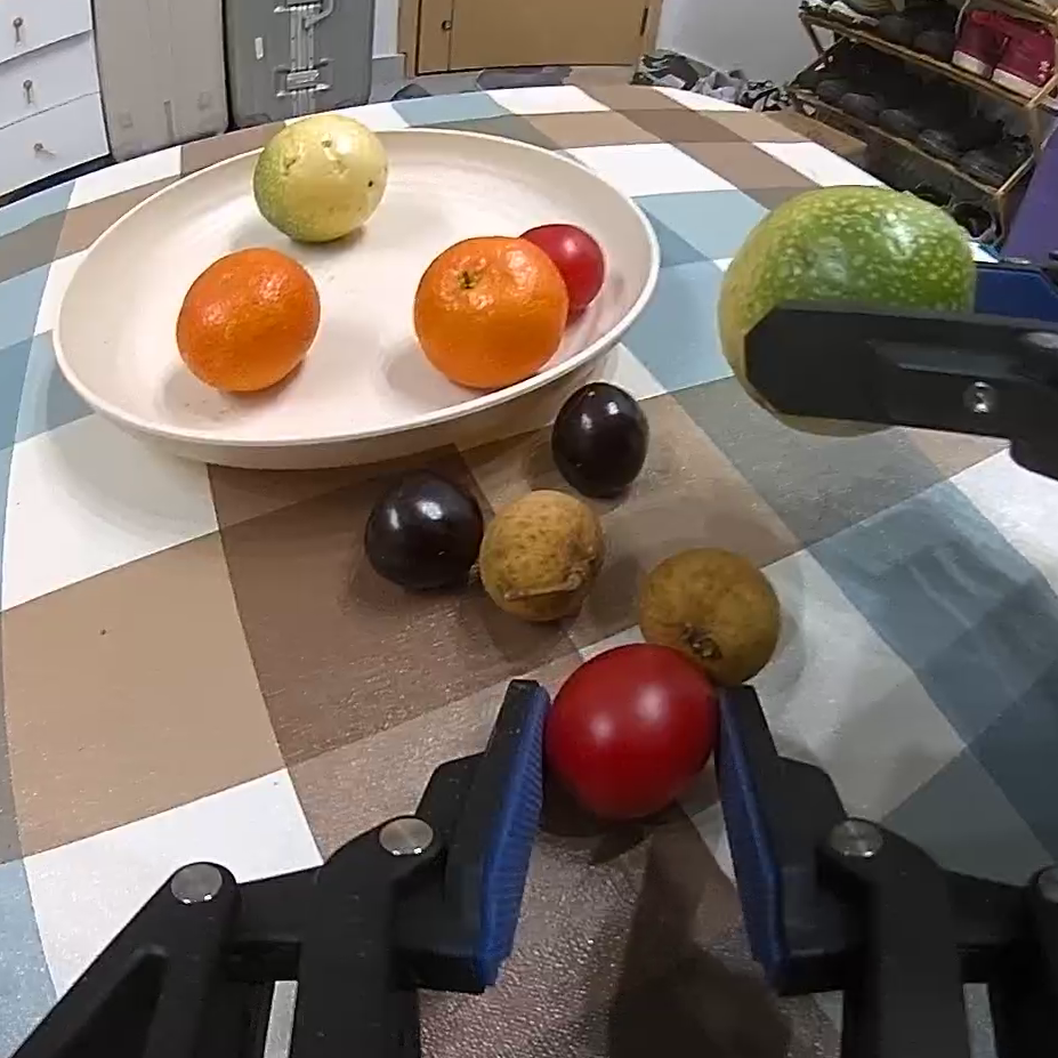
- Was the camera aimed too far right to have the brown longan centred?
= no
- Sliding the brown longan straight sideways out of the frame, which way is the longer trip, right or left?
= left
